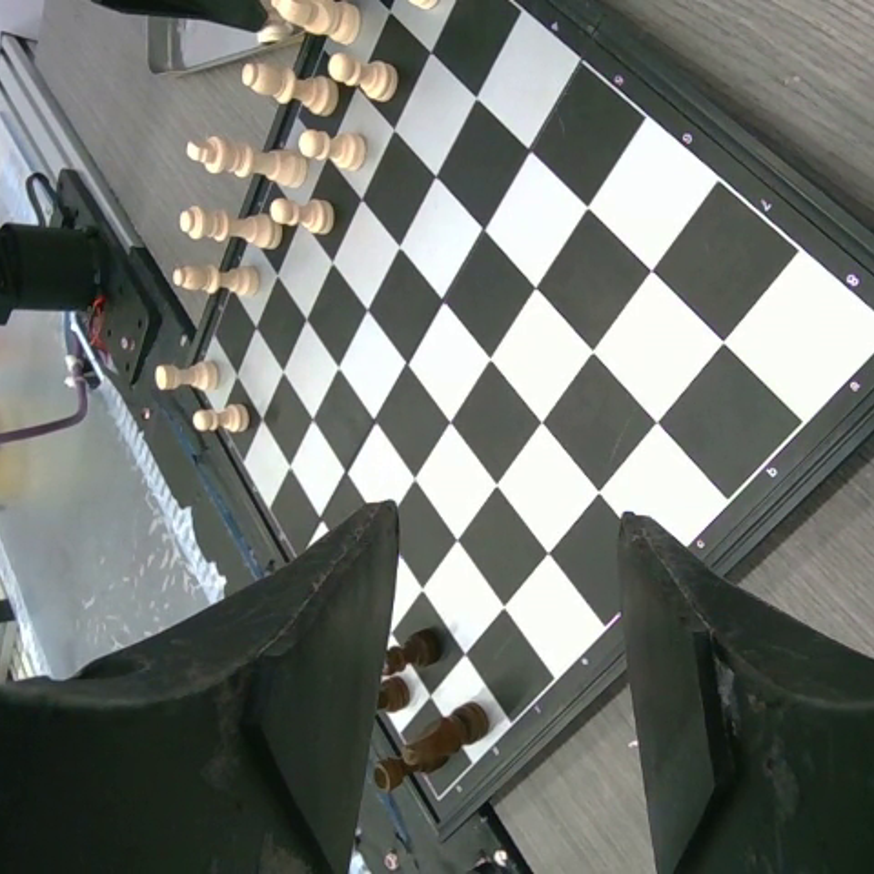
Q1. Hooking the board at (590, 328) and towing it rightward across the picture would take it which way, toward the centre or away from the centre?
Options: away from the centre | toward the centre
A1. away from the centre

Q2. Which gripper side, left or right, should face away from the pale chessmen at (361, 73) for a sideways push, as the camera sees it?
Options: right | left
A2. right

